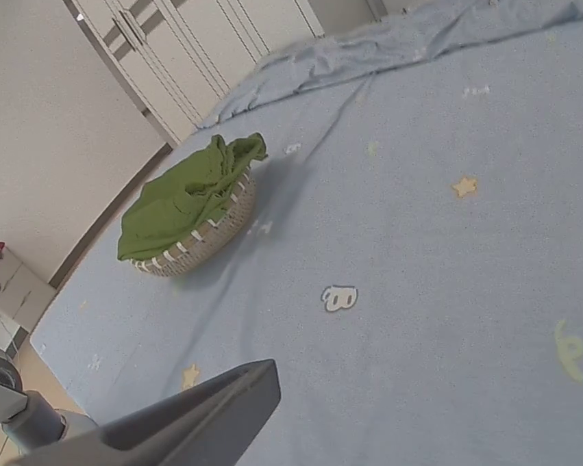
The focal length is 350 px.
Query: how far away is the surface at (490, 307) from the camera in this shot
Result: ~0.275 metres
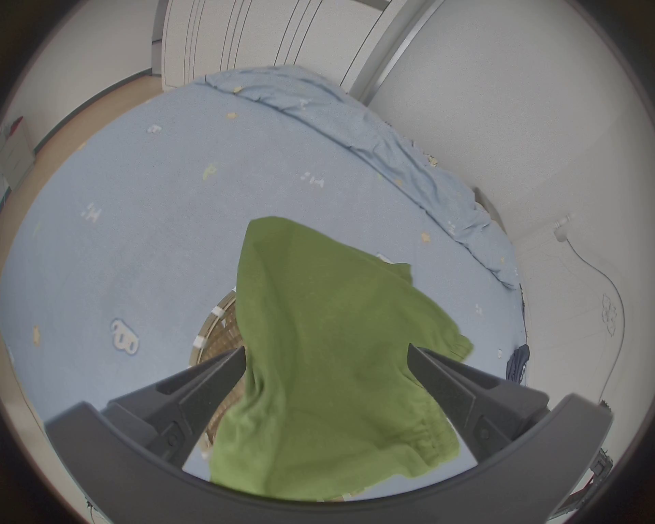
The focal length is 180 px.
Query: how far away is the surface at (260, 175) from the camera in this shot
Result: ~0.301 metres
